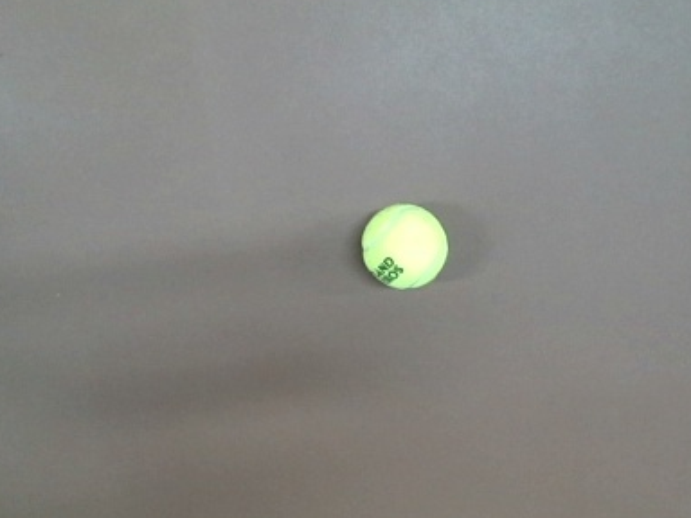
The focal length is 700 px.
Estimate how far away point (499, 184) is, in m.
0.578
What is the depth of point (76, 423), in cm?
64.7
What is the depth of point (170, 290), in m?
0.610
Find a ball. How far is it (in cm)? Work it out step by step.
Pixel: (403, 240)
Endpoints: (362, 246), (447, 246)
Size in pixels = 447 - 362 = 85 px
Actual size ≈ 6.6 cm
Distance = focal length · actual size / size in pixels = 700 · 6.6 / 85 = 54.4 cm
